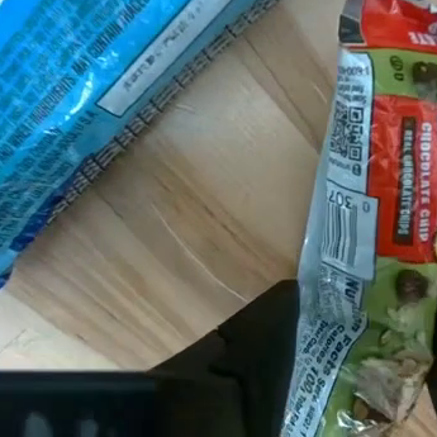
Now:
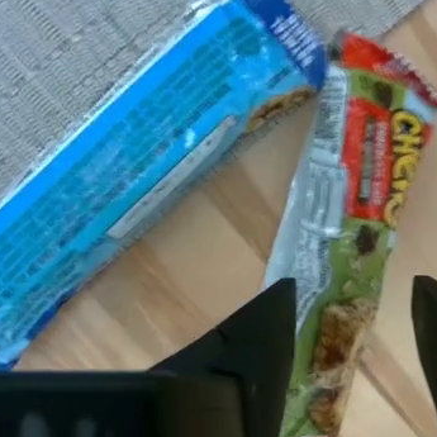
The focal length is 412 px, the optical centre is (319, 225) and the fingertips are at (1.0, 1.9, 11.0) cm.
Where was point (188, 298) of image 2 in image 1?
[219, 204]
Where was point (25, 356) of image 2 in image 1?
[20, 267]
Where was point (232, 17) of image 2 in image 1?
out of view
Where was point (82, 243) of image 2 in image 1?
[67, 118]
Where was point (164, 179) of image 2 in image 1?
[171, 23]
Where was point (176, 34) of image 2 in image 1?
out of view
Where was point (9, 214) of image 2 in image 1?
out of view
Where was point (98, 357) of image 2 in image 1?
[114, 274]
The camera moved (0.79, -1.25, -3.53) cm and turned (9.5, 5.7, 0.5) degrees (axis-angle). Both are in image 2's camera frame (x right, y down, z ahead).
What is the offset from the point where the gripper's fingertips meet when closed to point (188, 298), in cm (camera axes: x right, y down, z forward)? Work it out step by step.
Same point in image 1: (219, 204)
Lens distortion: small
Corrected for the turn = (219, 204) rotated by (-9.5, -5.7, -0.5) degrees = (174, 274)
Shift in y = 274 − 298 = -24 px
Pixels from centre = 274 − 225 = 49 px
Depth = (focal length × move down − pixels from centre × move ahead) / shift = (412 × (-1.25) − 49 × (-3.53)) / (-24) = (-515 − (-172.97)) / (-24) = -342.03 / (-24) = 14.3 cm
Right of the camera = (x − centre x) × depth / focal length = (188 − 319) × 14.3 / 412 = -4.5 cm
Down from the camera = (y − centre y) × depth / focal length = (298 − 225) × 14.3 / 412 = 2.5 cm
From the fingertips = (right, down, depth) − fingertips = (-4.5, 2.5, 14.3) − (1.0, 1.9, 11.0) = (-5.5, 0.6, 3.3) cm
Would closing now pinch that exact spot? no
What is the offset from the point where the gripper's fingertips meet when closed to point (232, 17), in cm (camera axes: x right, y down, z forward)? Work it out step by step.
Same point in image 1: out of view, so can't triangulate
Depth by eye ≈ 11.1 cm
Right of the camera = (x − centre x) × depth / focal length = (232 − 319) × 11.1 / 412 = -2.3 cm
Down from the camera = (y − centre y) × depth / focal length = (17 − 225) × 11.1 / 412 = -5.6 cm
From the fingertips = (right, down, depth) − fingertips = (-2.3, -5.6, 11.1) − (1.0, 1.9, 11.0) = (-3.3, -7.5, 0.1) cm
Would closing now pinch that exact spot? no
